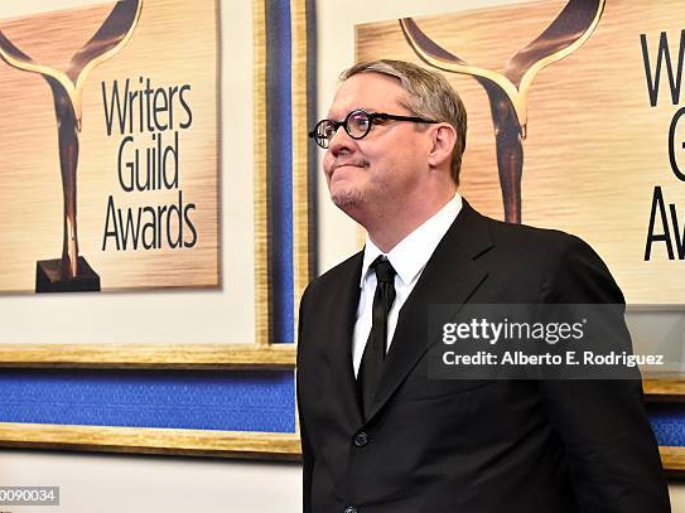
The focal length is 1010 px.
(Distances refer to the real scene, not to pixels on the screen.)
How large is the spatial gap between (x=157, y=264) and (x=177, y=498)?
55 cm

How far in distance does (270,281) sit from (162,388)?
0.38 m

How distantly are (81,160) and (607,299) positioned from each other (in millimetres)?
1379

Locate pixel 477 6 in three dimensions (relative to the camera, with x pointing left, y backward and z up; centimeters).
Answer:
(-28, -209, 52)

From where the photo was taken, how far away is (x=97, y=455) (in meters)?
2.47

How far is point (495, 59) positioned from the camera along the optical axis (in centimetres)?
206

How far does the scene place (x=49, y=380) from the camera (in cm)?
252

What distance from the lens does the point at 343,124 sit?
1.85 metres

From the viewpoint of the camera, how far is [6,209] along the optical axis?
2566 millimetres

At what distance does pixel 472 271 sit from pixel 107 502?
3.91 ft

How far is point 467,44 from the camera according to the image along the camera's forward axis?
209cm

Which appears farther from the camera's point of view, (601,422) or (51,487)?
(51,487)

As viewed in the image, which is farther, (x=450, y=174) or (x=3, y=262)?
(x=3, y=262)

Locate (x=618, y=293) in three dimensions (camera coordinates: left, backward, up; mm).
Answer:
(-478, -1740, -63)

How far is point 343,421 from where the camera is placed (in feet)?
5.83

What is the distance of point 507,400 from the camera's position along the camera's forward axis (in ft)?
5.47

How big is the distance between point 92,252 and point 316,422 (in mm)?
879

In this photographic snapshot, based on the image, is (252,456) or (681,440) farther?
(252,456)

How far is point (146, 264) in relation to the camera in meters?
2.41

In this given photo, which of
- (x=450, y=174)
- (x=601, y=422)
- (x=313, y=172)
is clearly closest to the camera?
(x=601, y=422)

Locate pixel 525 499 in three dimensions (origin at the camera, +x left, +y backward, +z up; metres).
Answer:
(-0.30, -1.64, -0.40)

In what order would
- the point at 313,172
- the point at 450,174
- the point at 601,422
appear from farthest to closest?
the point at 313,172, the point at 450,174, the point at 601,422

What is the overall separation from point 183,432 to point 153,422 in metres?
0.10
